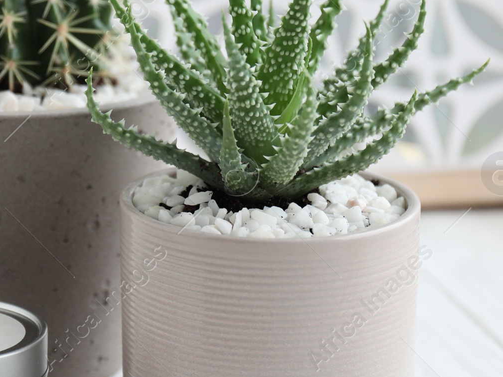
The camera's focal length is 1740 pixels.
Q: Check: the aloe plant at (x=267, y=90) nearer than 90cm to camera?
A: Yes.
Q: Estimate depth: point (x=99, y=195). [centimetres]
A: 63.7cm.
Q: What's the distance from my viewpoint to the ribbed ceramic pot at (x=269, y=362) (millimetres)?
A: 547mm.
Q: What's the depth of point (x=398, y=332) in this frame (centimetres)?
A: 56.2cm.
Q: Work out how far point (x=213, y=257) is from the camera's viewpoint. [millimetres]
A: 548mm.
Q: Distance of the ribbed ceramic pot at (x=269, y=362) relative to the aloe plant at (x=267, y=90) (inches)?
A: 3.5in.
